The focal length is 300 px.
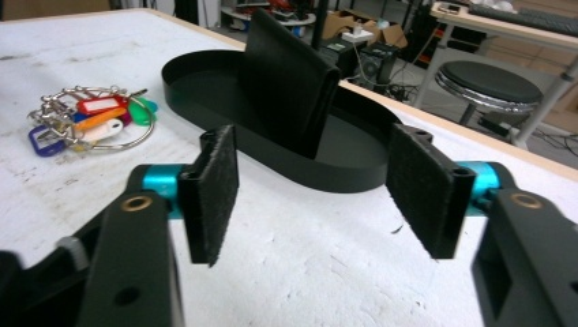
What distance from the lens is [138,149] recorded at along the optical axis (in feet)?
0.890

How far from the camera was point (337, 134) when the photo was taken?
33.6 cm

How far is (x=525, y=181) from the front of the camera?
1.026 feet

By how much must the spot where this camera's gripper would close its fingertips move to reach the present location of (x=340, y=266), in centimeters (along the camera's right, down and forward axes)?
(2.6, 6.4, 9.1)

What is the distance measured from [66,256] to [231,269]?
134 mm

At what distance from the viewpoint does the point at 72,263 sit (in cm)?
6.7

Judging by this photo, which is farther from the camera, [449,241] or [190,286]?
[190,286]

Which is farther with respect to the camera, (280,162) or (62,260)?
(280,162)

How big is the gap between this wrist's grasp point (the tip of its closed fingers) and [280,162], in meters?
0.151

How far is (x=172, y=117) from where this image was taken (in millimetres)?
318

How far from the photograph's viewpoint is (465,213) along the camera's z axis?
77 mm

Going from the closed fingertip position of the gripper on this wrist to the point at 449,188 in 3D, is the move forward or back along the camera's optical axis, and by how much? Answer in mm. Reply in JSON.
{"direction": "back", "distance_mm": 38}

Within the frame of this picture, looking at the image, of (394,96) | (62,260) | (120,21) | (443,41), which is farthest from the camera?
(394,96)

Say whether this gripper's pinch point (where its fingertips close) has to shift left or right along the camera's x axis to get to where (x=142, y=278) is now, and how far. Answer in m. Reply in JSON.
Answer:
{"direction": "left", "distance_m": 0.034}

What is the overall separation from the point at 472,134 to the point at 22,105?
51.8 cm

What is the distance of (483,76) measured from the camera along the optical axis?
3.143 ft

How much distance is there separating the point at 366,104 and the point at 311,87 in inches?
4.62

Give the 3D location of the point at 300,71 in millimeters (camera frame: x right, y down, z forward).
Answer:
(11, -85, 274)

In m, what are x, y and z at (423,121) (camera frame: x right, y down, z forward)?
(0.178, -0.054, 0.390)

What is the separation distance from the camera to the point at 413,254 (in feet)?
0.717

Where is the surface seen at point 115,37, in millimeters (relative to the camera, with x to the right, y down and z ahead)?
(-286, -207, 485)

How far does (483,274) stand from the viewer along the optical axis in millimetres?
72

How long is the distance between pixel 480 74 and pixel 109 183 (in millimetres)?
1122

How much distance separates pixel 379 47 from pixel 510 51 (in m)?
0.682

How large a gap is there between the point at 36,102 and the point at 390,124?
0.380 metres

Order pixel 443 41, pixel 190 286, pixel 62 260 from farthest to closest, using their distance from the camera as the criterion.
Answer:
pixel 443 41 → pixel 190 286 → pixel 62 260
